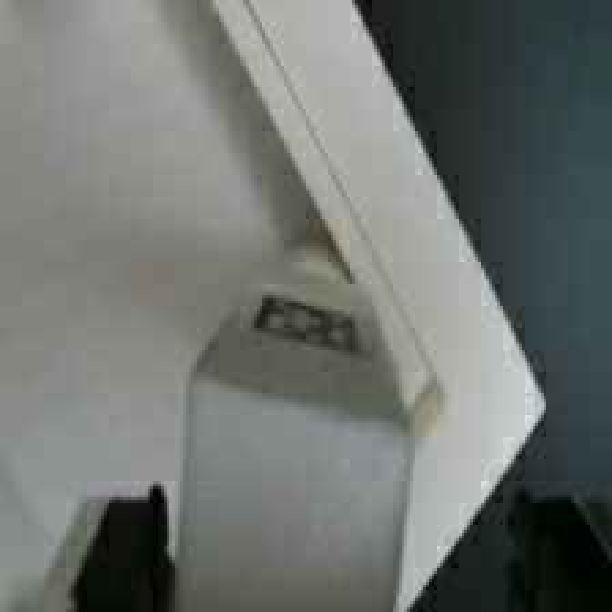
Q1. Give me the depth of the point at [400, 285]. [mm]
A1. About 118 millimeters.

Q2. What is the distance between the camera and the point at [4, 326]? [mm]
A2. About 149 millimeters.

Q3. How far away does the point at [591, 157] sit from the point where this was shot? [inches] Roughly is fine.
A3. About 6 inches.

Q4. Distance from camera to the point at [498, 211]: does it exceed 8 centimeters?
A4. Yes.

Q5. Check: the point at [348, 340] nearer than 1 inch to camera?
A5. No.

